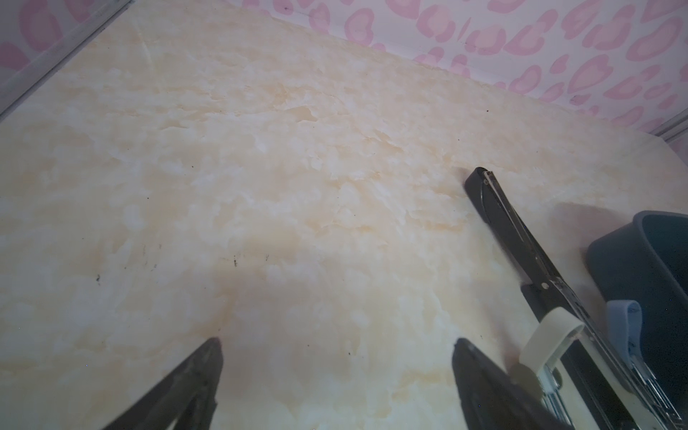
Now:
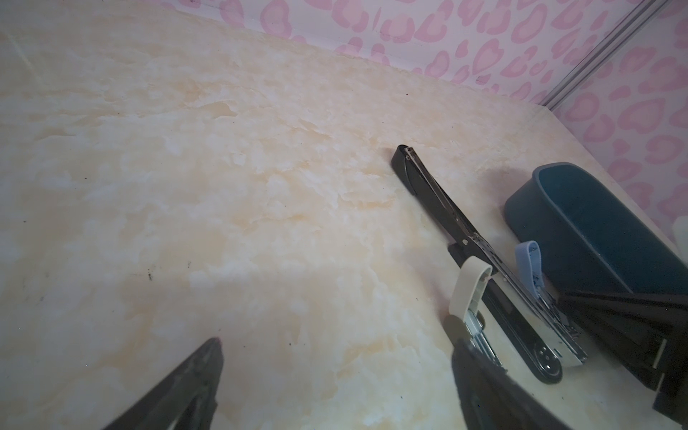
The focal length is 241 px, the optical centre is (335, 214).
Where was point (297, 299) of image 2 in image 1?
[359, 310]
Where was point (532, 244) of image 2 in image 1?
[633, 305]
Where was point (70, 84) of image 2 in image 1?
[187, 82]
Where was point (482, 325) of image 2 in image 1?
[558, 384]
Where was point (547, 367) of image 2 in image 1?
out of view
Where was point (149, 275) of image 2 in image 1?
[235, 261]
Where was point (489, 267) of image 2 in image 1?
[580, 324]
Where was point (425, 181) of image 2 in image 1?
[503, 210]
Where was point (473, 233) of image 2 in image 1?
[555, 277]
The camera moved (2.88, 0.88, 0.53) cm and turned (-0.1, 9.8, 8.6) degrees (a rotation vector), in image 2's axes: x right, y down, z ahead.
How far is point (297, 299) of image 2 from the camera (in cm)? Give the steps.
Same point in image 1: (359, 310)
Lens distortion: small
Corrected for the turn = (359, 310) rotated by (0.1, -9.8, -8.6) degrees = (332, 307)
Parallax in x = 332 - 297 = 35 px
Pixels from centre = 332 - 335 = -3 px
Depth = (focal length × move right - pixels from centre × move ahead) / parallax = (241 × 2.88 - (-3) × 0.53) / 35 = (694.08 - (-1.59)) / 35 = 695.67 / 35 = 19.9 cm
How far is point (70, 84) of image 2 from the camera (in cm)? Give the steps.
Same point in image 1: (187, 82)
Lens distortion: small, but non-square pixels can throw off triangulation
Depth ≈ 25.5 cm
